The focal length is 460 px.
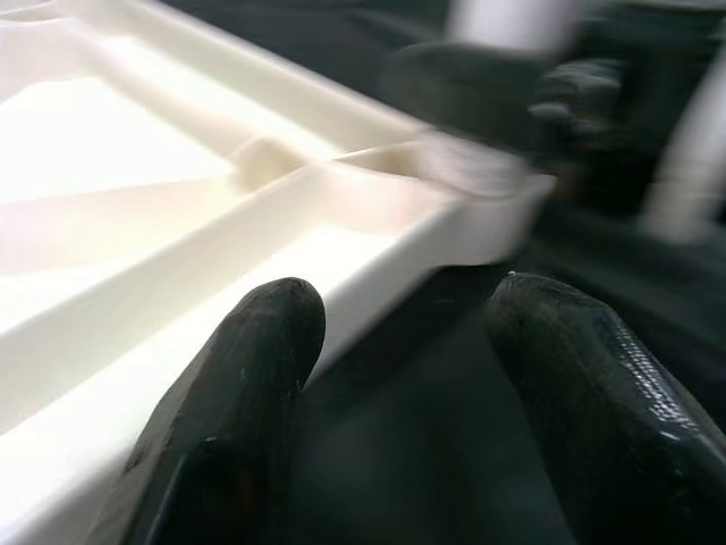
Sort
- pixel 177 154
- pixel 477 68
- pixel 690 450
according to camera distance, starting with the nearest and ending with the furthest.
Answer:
1. pixel 690 450
2. pixel 477 68
3. pixel 177 154

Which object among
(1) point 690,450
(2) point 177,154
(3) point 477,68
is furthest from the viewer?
(2) point 177,154

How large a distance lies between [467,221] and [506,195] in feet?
0.049

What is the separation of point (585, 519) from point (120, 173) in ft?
0.628

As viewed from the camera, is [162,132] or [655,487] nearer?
[655,487]

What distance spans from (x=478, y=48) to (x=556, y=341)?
0.085 m

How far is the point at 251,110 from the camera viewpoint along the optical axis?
197 millimetres

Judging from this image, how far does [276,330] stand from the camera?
0.247ft

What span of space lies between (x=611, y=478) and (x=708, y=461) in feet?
0.038

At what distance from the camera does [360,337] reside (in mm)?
142

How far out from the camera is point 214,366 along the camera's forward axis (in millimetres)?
65

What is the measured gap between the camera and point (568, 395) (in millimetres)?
68

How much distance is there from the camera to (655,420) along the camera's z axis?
0.056m

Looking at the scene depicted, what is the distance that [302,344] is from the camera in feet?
0.282

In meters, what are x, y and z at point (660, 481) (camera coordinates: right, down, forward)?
(0.034, 0.024, 0.055)

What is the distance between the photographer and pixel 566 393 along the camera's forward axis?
69mm

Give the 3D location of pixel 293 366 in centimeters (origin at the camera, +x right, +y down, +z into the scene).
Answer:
(-1.3, 1.6, 7.9)

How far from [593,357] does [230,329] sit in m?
0.054

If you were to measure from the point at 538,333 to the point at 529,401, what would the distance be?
0.014 meters

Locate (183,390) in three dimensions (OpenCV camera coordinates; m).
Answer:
(-0.025, 0.016, 0.063)

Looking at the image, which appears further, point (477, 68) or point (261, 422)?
point (477, 68)

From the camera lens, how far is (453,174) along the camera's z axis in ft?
0.474
